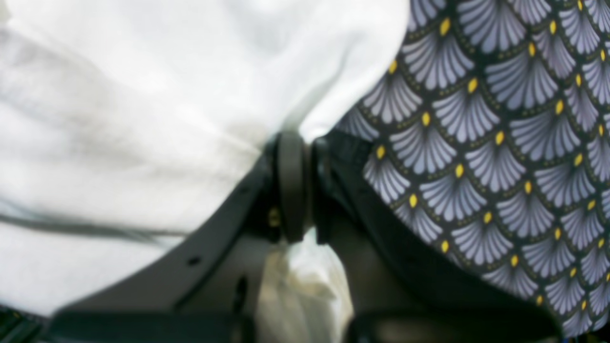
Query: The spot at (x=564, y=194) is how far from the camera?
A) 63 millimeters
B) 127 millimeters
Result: B
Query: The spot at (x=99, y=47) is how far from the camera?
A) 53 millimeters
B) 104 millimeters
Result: B
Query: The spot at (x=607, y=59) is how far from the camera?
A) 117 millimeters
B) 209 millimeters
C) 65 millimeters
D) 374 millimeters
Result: A
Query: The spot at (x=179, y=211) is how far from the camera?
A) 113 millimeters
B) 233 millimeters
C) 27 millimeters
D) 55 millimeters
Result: A
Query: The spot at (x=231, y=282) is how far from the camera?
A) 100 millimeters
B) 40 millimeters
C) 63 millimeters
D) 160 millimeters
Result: C
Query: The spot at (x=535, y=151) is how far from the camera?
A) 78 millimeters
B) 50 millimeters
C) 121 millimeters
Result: C
